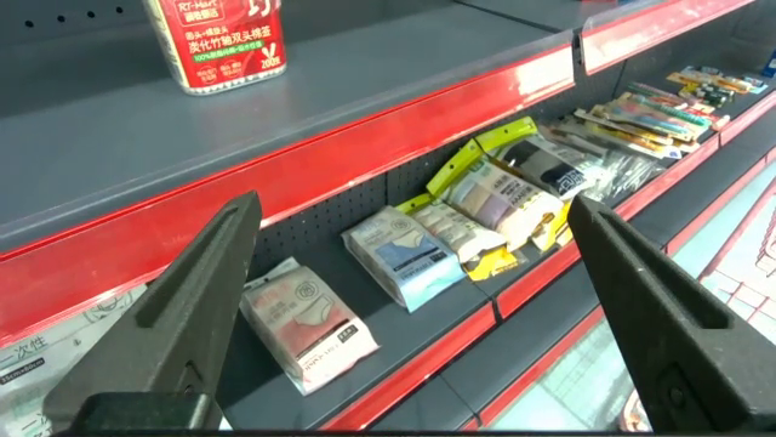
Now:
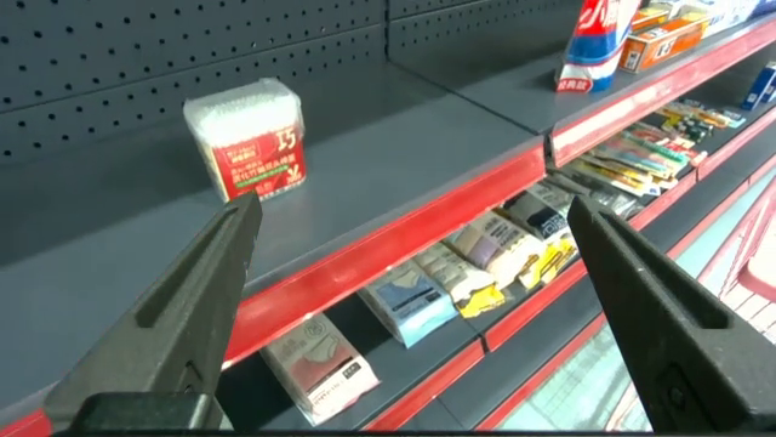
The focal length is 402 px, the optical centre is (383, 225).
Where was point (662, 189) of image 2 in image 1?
[683, 153]
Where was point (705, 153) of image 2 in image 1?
[727, 117]
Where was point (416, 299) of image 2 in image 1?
[420, 259]
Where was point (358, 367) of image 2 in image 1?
[354, 330]
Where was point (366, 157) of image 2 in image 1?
[361, 51]
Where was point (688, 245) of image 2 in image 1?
[704, 223]
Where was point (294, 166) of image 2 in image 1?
[269, 45]
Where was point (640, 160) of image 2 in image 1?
[659, 123]
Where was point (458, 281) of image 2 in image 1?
[466, 240]
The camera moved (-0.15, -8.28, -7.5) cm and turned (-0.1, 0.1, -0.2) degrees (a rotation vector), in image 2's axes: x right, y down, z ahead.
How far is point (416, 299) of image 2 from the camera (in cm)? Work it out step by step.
Same point in image 1: (420, 259)
Lens distortion: small
Without the rotation = (420, 259) rotated by (0.1, -0.1, 0.2) degrees = (419, 258)
Disparity in y = 258 − 299 = -41 px
Pixels from centre = 258 − 225 = 33 px
Depth = (focal length × move down − pixels from centre × move ahead) ÷ disparity = (402 × (-8.28) − 33 × (-7.5)) ÷ (-41) = (-3328.56 − (-247.5)) ÷ (-41) = -3081.06 ÷ (-41) = 75.1 cm
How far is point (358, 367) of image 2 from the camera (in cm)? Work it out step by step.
Same point in image 1: (354, 330)
Lens distortion: small
Without the rotation = (354, 330) rotated by (0.1, -0.1, 0.2) degrees = (353, 329)
Disparity in y = 329 − 367 = -38 px
Pixels from centre = 329 − 225 = 104 px
Depth = (focal length × move down − pixels from centre × move ahead) ÷ disparity = (402 × (-8.28) − 104 × (-7.5)) ÷ (-38) = (-3328.56 − (-780)) ÷ (-38) = -2548.56 ÷ (-38) = 67.1 cm
